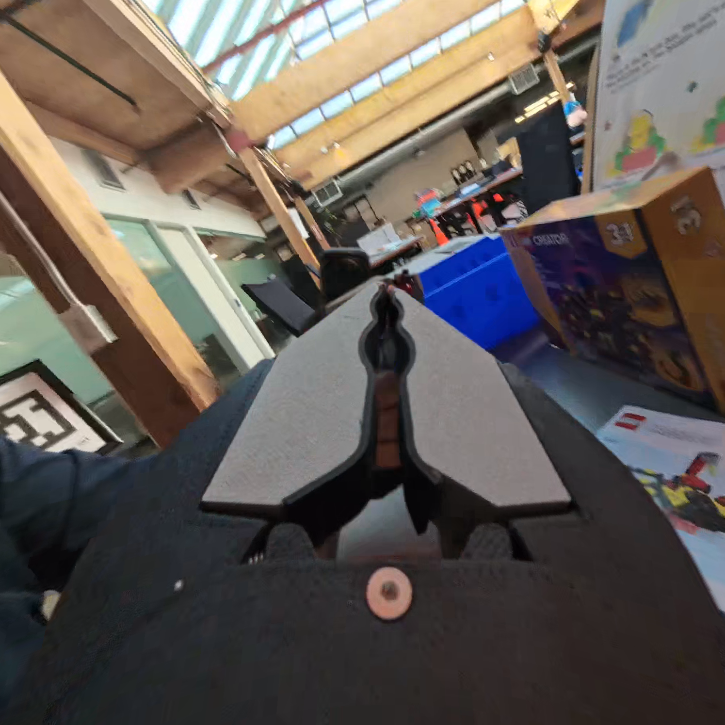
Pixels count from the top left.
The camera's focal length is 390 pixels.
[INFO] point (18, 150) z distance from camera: 38 inches
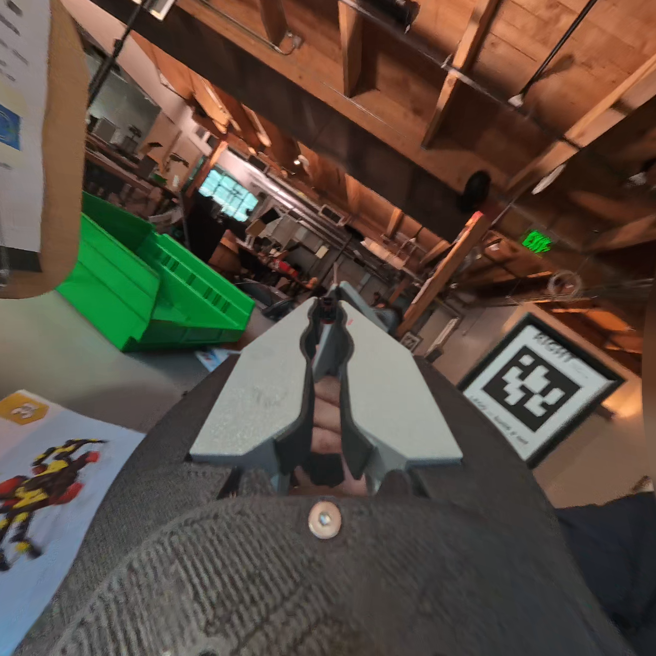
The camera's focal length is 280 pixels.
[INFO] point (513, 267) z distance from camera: 184 inches
